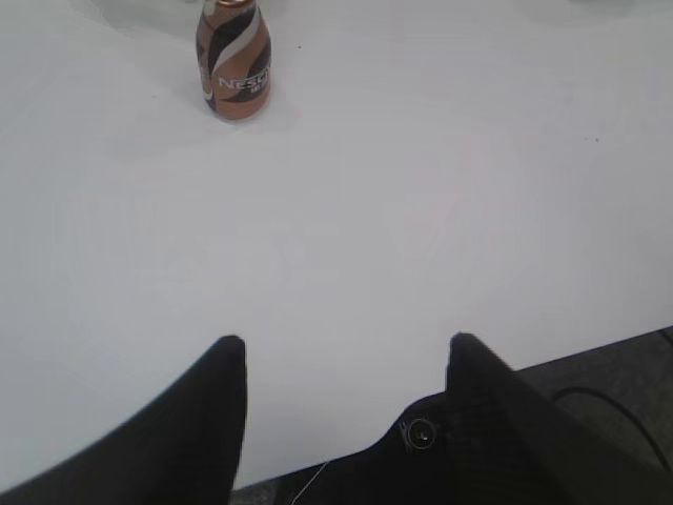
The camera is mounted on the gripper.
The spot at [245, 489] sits 14.9in from the camera.
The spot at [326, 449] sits 15.3in from the camera.
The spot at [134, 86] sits 17.5in from the camera.
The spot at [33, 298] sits 15.2in from the camera.
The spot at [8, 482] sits 13.8in from the camera.
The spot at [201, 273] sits 16.1in from the camera.
